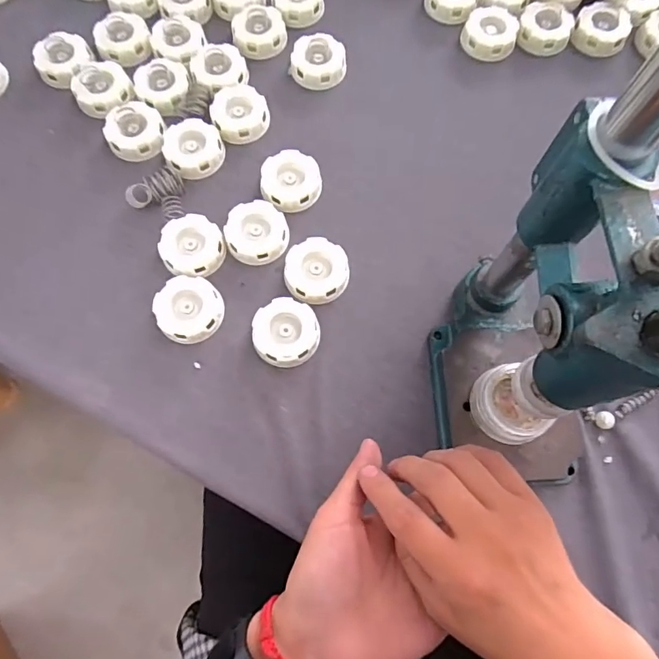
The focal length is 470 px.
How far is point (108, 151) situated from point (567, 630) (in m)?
0.565

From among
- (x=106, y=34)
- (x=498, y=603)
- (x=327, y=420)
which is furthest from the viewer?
(x=106, y=34)

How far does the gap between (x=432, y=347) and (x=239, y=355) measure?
0.181 m

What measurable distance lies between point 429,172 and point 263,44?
24.3cm

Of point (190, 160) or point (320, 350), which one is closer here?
point (320, 350)

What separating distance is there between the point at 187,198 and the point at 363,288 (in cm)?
20.4

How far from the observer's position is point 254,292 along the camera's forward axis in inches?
18.20

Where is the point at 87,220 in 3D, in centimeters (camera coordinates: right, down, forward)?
(-25.6, -11.6, 49.4)

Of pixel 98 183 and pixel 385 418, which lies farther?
pixel 98 183

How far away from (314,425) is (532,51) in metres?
0.501

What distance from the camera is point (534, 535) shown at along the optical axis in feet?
0.762

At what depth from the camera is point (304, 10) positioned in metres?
0.552

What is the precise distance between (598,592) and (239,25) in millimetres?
673

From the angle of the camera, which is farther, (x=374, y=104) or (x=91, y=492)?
(x=91, y=492)

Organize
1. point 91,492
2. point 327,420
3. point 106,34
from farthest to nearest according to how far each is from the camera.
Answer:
point 91,492
point 106,34
point 327,420

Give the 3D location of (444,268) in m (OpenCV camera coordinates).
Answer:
(0.116, -0.061, 0.469)

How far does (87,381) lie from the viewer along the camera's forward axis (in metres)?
0.422

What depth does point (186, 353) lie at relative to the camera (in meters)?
0.440

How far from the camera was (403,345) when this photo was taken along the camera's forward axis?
1.455 feet

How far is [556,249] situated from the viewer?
30.0 centimetres

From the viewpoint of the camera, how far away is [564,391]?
10.57 inches

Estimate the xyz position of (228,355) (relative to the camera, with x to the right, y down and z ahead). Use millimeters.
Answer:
(-96, 25, 440)

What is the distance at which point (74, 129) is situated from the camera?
1.687ft
